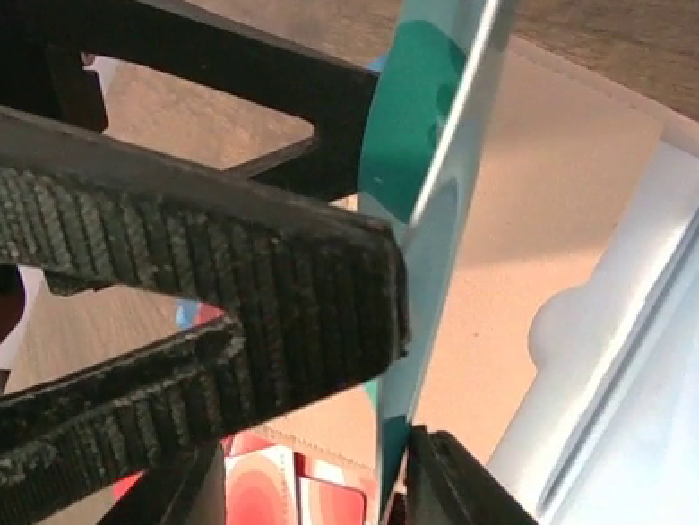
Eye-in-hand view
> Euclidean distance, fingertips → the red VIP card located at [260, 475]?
16.4cm.
